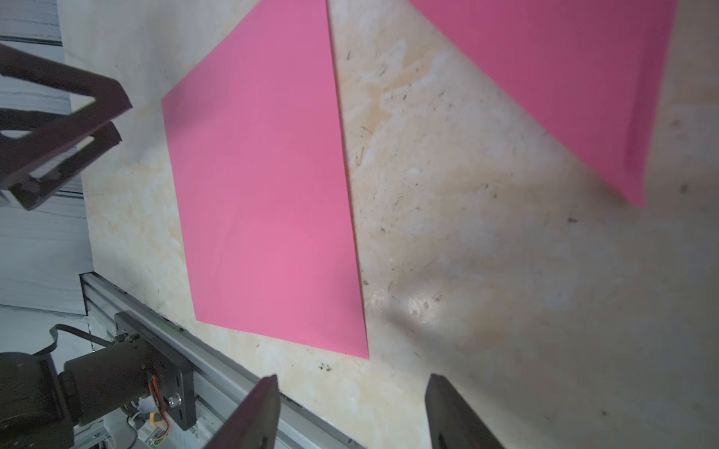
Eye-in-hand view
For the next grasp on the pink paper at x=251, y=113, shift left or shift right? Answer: The answer is left.
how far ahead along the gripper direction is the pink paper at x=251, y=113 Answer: 106 mm or so.
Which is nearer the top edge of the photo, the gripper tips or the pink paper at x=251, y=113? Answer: The pink paper at x=251, y=113 is closer to the top edge than the gripper tips.
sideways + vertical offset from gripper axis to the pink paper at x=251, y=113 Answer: Shift 65 mm left and 82 mm up.
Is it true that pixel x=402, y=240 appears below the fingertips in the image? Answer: No.
